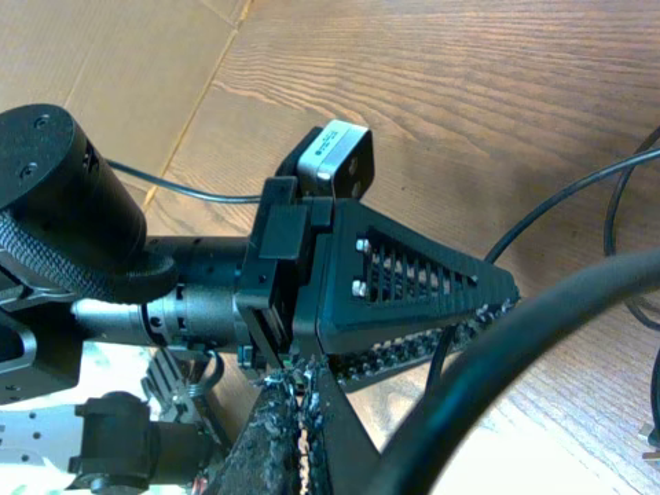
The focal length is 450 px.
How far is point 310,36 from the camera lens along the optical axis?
0.657 metres

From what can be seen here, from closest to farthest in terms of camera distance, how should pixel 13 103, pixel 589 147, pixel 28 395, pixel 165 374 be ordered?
pixel 28 395 → pixel 589 147 → pixel 165 374 → pixel 13 103

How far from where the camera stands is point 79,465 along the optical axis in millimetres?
364

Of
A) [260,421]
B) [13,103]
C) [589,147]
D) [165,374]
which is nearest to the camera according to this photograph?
[260,421]

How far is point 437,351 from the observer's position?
188 mm

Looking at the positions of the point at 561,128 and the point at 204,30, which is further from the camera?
the point at 204,30

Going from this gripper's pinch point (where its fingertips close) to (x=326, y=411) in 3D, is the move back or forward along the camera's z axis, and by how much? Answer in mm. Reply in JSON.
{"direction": "back", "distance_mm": 19}

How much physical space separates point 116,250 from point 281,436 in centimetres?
12.6

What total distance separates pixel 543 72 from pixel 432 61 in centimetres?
12.3

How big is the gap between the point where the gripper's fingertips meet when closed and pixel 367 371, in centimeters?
10.0

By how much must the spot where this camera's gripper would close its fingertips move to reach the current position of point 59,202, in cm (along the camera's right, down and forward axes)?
(-7.9, -4.9, 4.4)

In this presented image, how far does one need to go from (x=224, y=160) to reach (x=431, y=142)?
0.396m

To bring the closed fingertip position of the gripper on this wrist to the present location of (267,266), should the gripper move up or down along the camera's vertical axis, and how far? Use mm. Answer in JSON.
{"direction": "up", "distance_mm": 28}

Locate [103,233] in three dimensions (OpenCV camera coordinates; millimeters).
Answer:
(-83, -5, 157)

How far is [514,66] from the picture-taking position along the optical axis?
1.312 ft

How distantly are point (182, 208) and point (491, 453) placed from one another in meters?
0.629

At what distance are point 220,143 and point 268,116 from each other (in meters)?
0.128

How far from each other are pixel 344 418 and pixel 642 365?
0.274 meters

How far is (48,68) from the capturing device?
71.1 cm

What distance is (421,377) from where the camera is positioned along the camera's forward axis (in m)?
0.366

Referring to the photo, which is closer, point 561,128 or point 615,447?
point 615,447

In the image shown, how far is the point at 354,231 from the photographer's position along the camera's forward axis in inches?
6.73

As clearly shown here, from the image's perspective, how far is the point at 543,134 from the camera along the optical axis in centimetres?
36.3

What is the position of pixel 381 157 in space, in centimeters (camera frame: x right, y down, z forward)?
(5.3, -9.5, 47.7)

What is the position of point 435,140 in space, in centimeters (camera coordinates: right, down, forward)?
(9.9, -10.1, 43.4)

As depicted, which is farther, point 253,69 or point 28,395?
point 253,69

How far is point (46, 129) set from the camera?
14.5 cm
